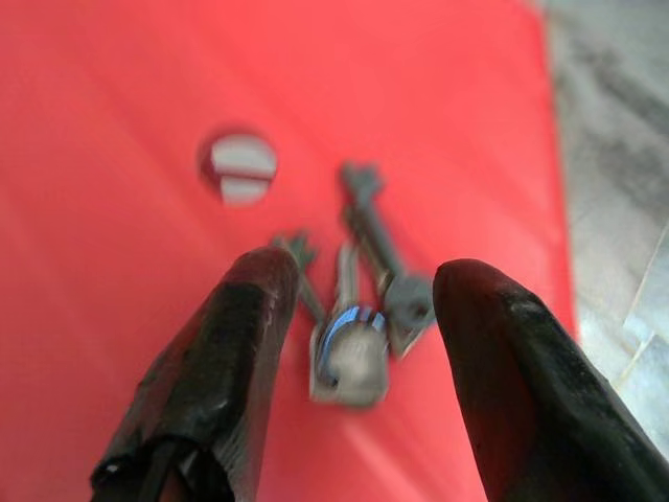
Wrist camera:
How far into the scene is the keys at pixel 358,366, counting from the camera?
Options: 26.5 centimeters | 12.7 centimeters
12.7 centimeters
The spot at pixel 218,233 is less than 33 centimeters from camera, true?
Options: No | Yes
Yes
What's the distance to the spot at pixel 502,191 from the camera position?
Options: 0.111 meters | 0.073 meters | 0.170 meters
0.170 meters
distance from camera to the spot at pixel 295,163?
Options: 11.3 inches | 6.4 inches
6.4 inches
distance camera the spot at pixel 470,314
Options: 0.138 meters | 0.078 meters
0.078 meters
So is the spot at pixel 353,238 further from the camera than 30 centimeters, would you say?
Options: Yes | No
No
